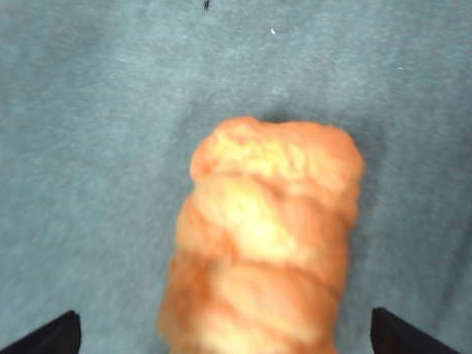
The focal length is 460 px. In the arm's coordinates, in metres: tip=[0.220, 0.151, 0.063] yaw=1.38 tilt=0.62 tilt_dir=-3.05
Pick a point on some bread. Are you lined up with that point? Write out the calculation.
Bread: pixel (257, 286)
Going straight down, the gripper lands at: (234, 324)
Error right in the image: about 0.006 m
Error up in the image: about 0.011 m
Image right, in the arm's axes = (cos(yaw), sin(yaw)) = (cos(1.38), sin(1.38)) = (0.190, 0.982)
Image up, in the arm's axes = (-sin(yaw), cos(yaw)) = (-0.982, 0.190)
Move = error right * image right + error up * image up = 0.006 * (0.190, 0.982) + 0.011 * (-0.982, 0.190) = (-0.010, 0.008) m
Goal = tip + move = (0.220, 0.151) + (-0.010, 0.008) = (0.210, 0.159) m
Length of the move = sqrt((-0.010)^2 + 0.008^2) = 0.013 m
Lined up (within 0.02 m)? 0.013 < 0.02, so yes
